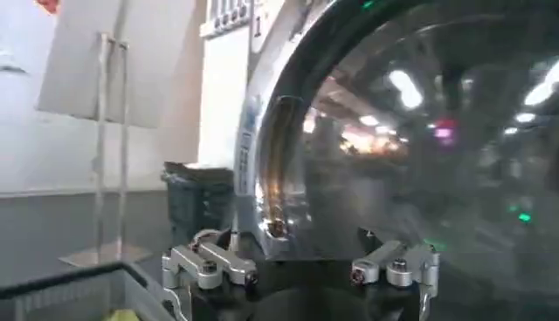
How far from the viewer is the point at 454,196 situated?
1.008 feet

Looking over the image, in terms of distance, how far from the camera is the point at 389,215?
1.101 ft

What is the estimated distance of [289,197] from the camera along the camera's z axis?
1.287 feet
